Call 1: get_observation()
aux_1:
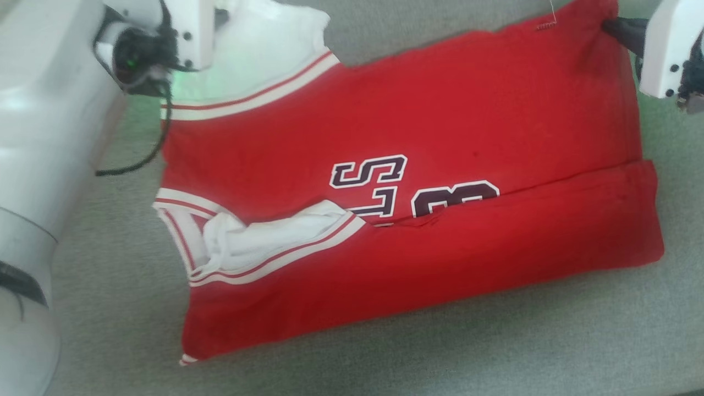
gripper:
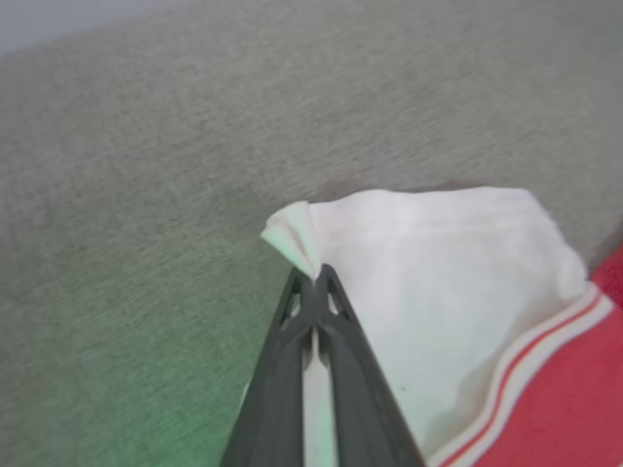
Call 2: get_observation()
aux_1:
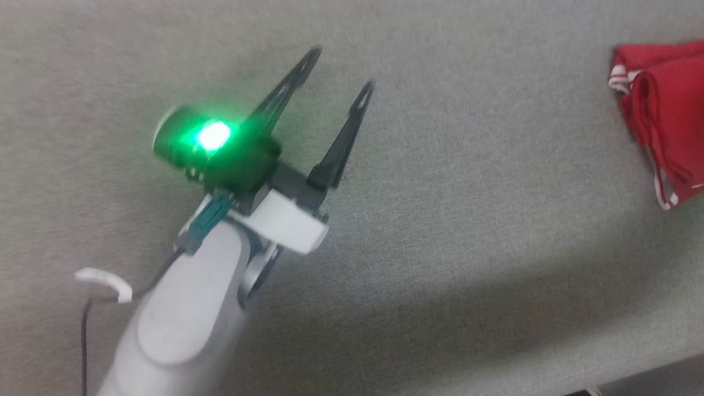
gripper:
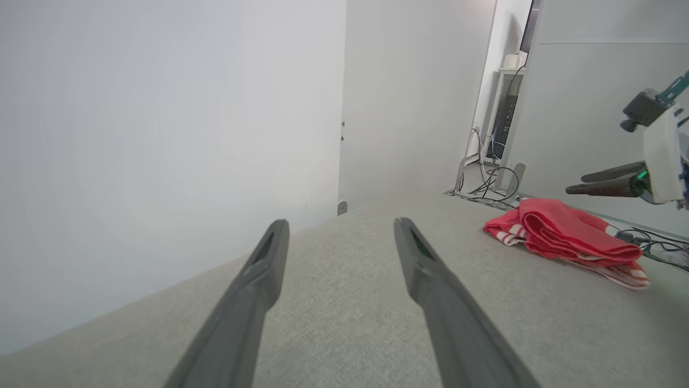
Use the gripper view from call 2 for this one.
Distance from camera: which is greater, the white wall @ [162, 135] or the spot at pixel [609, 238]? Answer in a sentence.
The more distant is the white wall @ [162, 135].
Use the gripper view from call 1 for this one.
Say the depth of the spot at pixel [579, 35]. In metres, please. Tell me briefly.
Roughly 0.217m from the viewpoint.
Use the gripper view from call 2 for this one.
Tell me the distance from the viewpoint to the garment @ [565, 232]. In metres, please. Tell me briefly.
0.309m.
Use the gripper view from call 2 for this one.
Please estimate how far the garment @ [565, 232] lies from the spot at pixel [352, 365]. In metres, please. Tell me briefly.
Approximately 0.299m.
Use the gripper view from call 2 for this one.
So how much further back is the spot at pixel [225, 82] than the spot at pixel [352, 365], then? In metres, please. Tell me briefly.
0.228m, approximately.
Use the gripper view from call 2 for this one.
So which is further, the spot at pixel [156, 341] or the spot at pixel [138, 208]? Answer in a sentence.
The farther one is the spot at pixel [138, 208].
